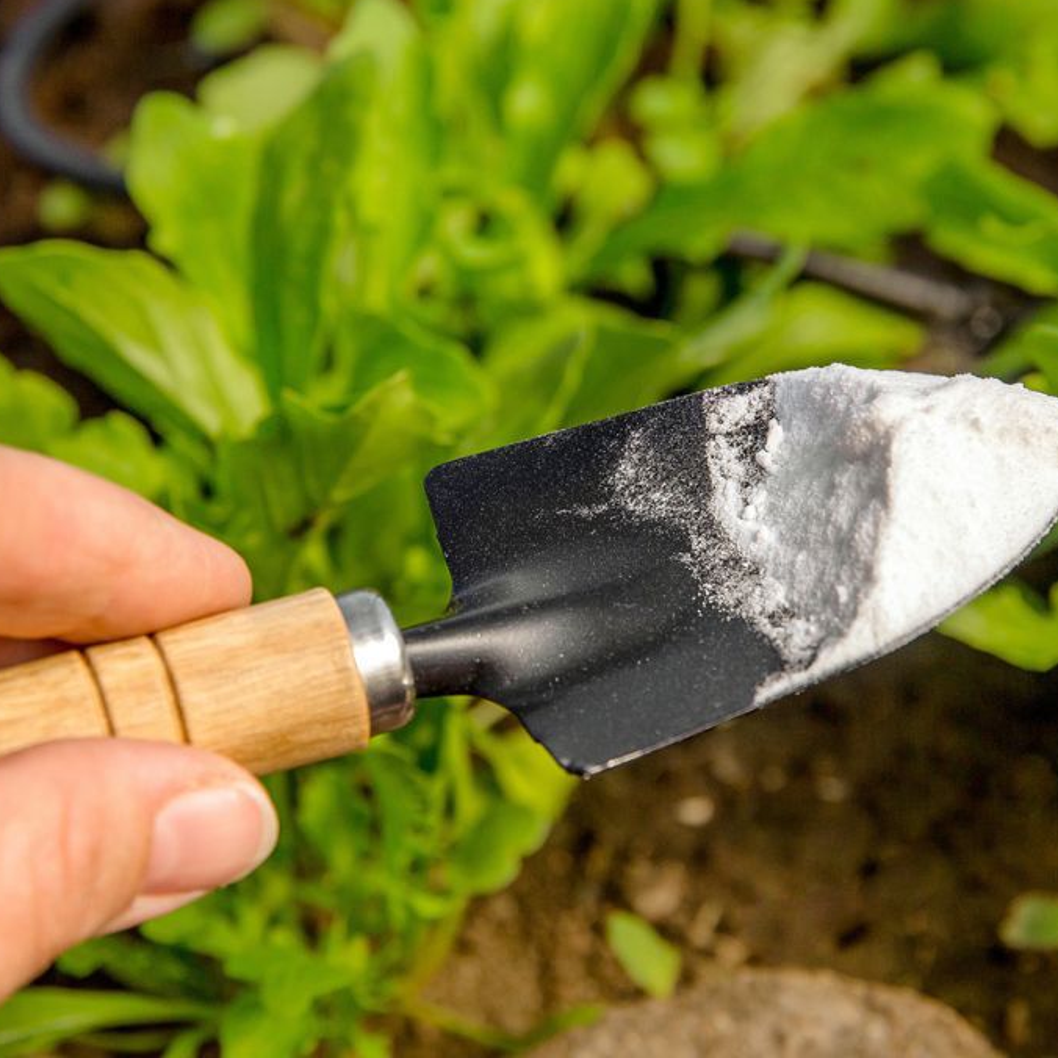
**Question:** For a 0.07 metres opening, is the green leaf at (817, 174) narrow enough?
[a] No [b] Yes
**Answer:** b

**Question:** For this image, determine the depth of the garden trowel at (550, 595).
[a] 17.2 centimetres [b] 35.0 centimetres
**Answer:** b

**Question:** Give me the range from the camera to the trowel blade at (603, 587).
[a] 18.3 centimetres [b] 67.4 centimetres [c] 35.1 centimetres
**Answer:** c

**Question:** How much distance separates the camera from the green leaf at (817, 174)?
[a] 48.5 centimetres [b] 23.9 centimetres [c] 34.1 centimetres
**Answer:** a

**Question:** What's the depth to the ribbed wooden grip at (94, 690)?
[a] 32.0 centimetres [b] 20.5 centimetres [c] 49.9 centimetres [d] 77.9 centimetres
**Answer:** a

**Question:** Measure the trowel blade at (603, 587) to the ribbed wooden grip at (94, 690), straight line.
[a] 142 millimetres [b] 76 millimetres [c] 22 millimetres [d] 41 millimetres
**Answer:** b

